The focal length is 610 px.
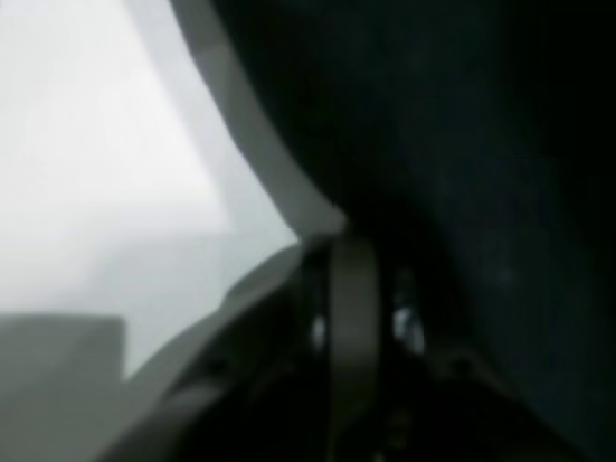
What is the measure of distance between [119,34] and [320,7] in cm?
3.3

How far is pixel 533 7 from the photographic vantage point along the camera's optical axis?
115 millimetres

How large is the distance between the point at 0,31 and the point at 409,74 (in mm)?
66

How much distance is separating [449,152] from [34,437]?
89 millimetres

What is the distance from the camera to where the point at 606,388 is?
0.443 ft

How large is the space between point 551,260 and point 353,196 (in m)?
0.047

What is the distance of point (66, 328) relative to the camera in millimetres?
102

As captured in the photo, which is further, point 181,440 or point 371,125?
point 371,125

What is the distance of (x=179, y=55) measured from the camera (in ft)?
0.336

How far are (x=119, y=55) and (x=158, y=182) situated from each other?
0.067 ft

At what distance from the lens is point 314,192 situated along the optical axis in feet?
0.363

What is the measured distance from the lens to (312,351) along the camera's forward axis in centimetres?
9.2

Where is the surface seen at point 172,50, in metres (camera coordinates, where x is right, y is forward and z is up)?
(-0.022, 0.102, 0.029)

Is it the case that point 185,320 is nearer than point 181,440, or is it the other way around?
point 181,440

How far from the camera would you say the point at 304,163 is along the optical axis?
0.112 meters

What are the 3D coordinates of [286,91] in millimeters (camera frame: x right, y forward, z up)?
(-3, 107, 24)

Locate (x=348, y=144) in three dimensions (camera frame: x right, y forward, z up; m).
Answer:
(0.007, 0.111, 0.015)

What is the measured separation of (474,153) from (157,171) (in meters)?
0.059

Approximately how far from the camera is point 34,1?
9.7cm

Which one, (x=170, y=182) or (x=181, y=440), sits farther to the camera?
(x=170, y=182)

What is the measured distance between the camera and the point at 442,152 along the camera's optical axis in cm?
11.6
